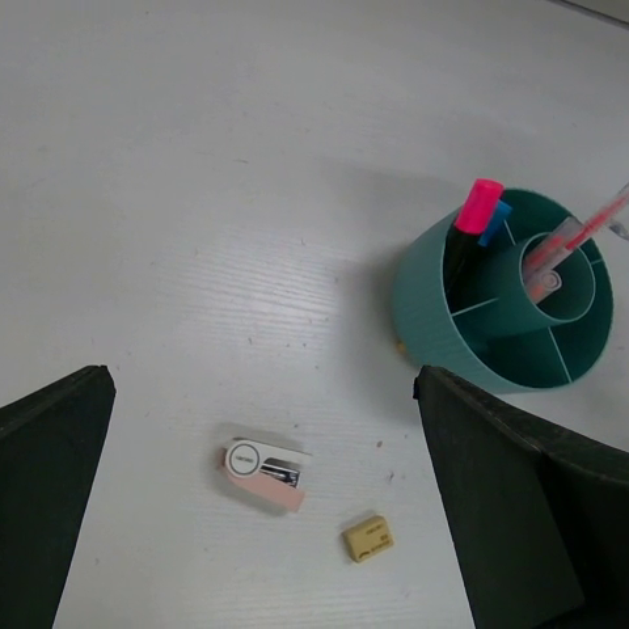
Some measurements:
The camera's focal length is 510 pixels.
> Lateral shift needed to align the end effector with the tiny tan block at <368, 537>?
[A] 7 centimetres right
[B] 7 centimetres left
A
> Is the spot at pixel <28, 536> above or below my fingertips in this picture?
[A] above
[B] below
B
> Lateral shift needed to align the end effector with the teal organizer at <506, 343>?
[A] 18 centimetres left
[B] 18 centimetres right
B
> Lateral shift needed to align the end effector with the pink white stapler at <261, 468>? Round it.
1 centimetre left
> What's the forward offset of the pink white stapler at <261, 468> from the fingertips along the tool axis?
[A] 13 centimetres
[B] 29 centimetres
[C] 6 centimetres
C
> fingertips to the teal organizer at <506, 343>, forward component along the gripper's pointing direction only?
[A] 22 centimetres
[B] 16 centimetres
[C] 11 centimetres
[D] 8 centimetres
B
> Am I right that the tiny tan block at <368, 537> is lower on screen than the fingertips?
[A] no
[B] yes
B
